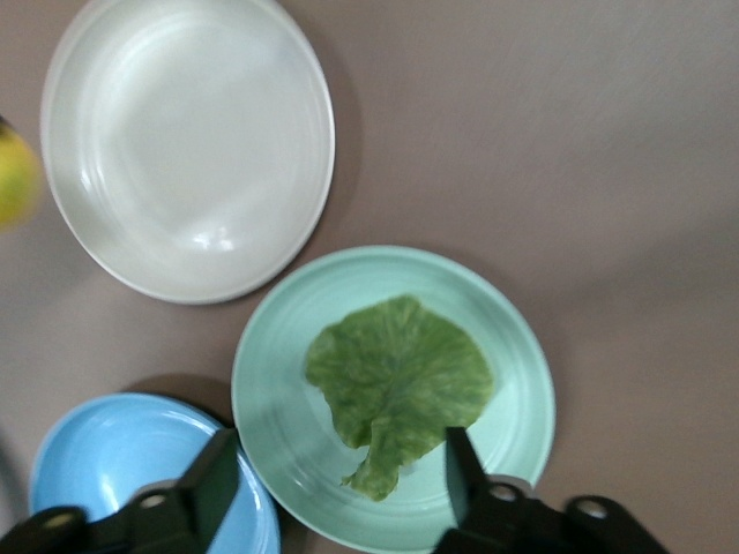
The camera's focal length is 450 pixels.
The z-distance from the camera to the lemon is 0.277 m.
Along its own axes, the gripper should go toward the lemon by 0.209 m left and 0.119 m up.
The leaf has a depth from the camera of 0.277 m.
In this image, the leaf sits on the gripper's right.
